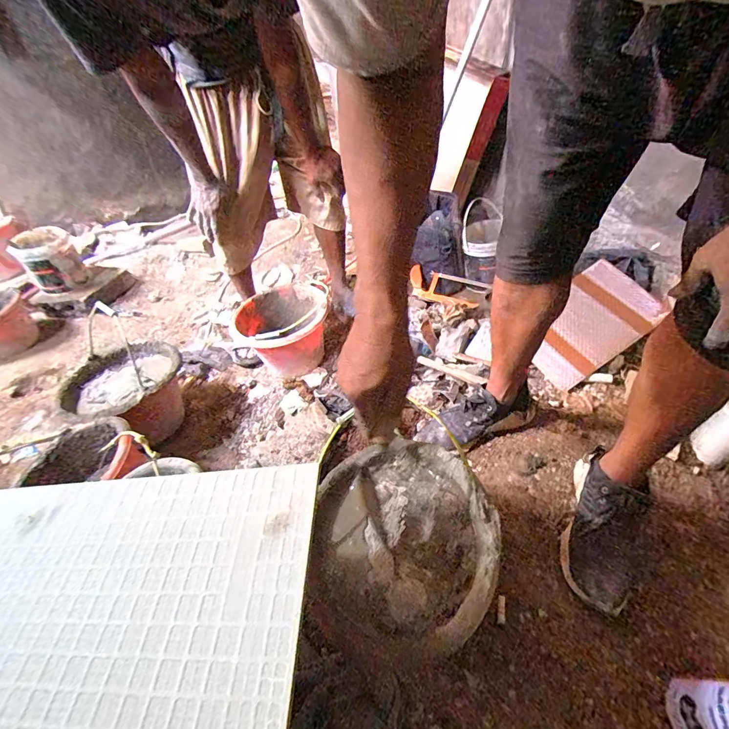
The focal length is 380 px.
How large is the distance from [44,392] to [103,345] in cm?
25.4

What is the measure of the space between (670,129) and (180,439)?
118.8 centimetres

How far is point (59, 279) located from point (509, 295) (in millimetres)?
1665

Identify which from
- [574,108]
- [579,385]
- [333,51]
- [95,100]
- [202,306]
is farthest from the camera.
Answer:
[95,100]

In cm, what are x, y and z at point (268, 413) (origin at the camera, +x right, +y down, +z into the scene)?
(-27.9, 14.3, 111.2)

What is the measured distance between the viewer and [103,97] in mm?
2058

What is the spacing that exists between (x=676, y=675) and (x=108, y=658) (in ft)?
2.54

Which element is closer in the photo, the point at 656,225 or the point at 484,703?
the point at 484,703

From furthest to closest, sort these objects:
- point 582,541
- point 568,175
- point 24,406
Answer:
point 24,406
point 582,541
point 568,175

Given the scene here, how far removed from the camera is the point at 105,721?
12.54 inches

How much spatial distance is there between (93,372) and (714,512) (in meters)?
1.58

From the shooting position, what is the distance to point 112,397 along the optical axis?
3.203 ft

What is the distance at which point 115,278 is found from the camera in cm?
169.1

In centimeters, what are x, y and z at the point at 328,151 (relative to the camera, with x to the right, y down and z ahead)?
(-10.8, -64.0, 114.6)

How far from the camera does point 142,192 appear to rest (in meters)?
2.16

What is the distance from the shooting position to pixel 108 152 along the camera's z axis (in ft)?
6.84

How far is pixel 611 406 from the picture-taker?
102.3 centimetres

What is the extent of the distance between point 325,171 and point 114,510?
996 millimetres

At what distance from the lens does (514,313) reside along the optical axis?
2.276ft

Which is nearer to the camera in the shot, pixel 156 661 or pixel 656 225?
pixel 156 661

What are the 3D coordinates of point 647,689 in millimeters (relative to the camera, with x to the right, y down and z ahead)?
(424, 486, 572)

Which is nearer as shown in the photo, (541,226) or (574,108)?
(574,108)

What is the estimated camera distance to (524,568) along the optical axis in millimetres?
644
